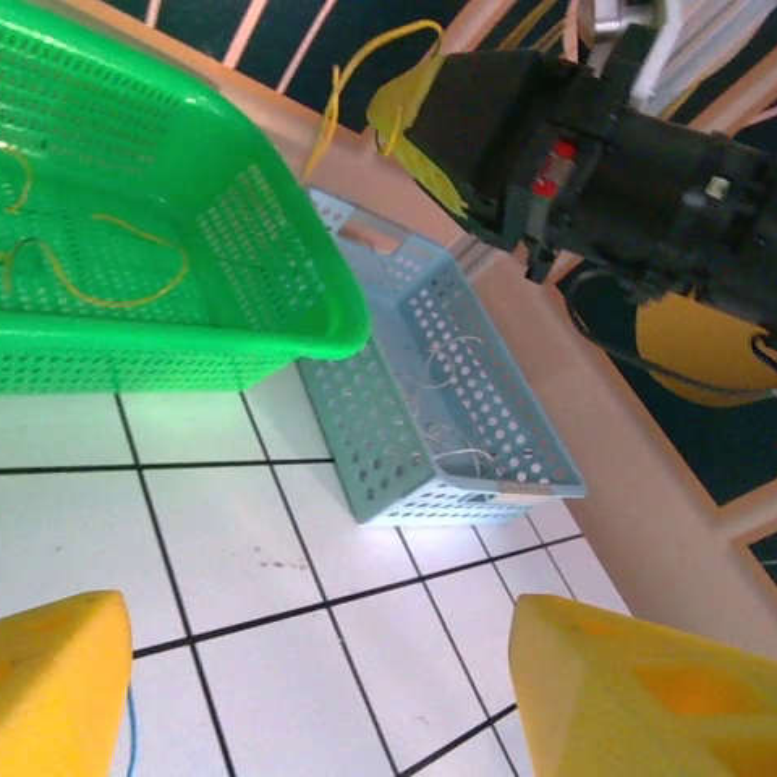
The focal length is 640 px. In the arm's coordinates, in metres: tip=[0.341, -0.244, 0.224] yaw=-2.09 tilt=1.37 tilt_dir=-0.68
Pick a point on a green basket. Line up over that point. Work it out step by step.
Green basket: at (280, 308)
Going straight down, the gripper lands: below the image
Offset right in the image ≈ 0.090 m
Offset up in the image ≈ 0.347 m
Image right, in the arm's axes = (cos(yaw), sin(yaw)) = (cos(-2.09), sin(-2.09)) = (-0.496, -0.868)
Image up, in the arm's axes = (-sin(yaw), cos(yaw)) = (0.868, -0.496)
Move = offset right × image right + offset up × image up = 0.090 × (-0.496, -0.868) + 0.347 × (0.868, -0.496) = (0.257, -0.250) m
New position = tip + move = (0.341, -0.244) + (0.257, -0.250) = (0.598, -0.494) m
Length of the move = √(0.257² + (-0.250)²) = 0.359 m
Lined up already (within 0.02 m)? 0.359 ≥ 0.02, so no
